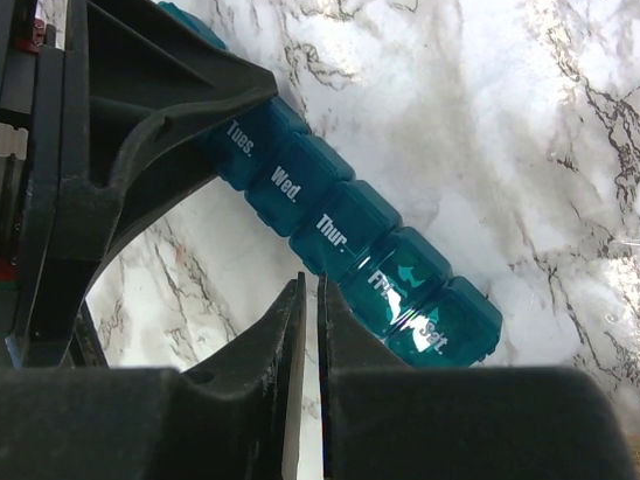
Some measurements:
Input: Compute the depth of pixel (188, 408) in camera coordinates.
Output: From the viewpoint of this photo, pixel (188, 408) is 43 millimeters away.
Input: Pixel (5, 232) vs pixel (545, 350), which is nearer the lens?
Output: Of pixel (5, 232) and pixel (545, 350), the camera is closer to pixel (5, 232).
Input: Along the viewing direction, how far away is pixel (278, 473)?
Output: From the viewpoint of this photo, pixel (278, 473) is 86 millimeters away.
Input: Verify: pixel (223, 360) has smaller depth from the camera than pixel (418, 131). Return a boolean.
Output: true
